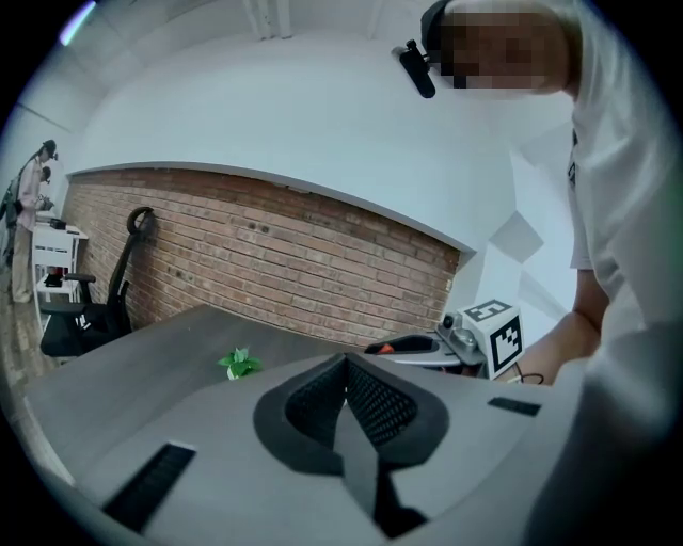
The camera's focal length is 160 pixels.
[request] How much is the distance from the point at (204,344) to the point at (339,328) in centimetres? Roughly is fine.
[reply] Approx. 58 centimetres.
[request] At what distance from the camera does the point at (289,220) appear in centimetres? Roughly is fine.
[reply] Approx. 72 centimetres.
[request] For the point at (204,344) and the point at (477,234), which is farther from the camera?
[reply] The point at (477,234).
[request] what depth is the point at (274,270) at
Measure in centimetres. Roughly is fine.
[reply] Approx. 72 centimetres.
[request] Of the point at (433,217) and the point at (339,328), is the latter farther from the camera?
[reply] Yes.
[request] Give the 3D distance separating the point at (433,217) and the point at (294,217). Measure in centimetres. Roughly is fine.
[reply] Approx. 65 centimetres.
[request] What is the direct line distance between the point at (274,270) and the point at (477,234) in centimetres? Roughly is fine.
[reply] Approx. 105 centimetres.
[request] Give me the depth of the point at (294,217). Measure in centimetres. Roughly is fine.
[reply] Approx. 72 centimetres.
